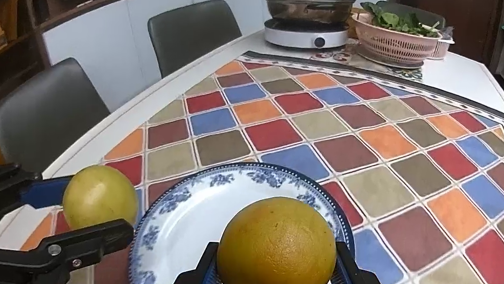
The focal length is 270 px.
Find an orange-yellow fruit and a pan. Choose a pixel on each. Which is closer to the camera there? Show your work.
Orange-yellow fruit: pixel (276, 252), depth ≈ 9.1 cm
Pan: pixel (307, 5), depth ≈ 55.4 cm
Comparison: 9.1 < 55.4
Answer: orange-yellow fruit
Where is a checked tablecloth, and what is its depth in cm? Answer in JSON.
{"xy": [415, 155], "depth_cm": 34.7}
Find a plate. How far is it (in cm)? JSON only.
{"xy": [185, 224], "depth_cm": 26.9}
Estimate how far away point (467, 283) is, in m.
0.20
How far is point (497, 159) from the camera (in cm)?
34.1
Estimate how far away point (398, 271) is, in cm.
22.6
